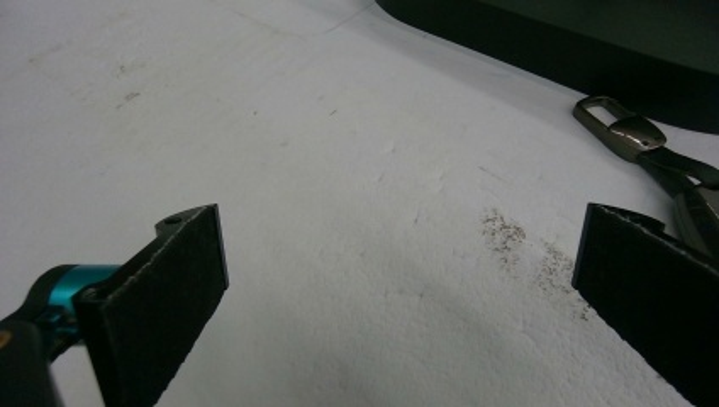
The dark strap at (633, 134) and pixel (672, 60): distance? Roughly is fine.
=> 4 centimetres
Check whether the distance from the camera to the dark strap at (633, 134) exceeds 8 centimetres.
=> yep
Tell me how far into the scene pixel (250, 126) sits, measured from the camera. Roughly is fine.
=> 20 centimetres
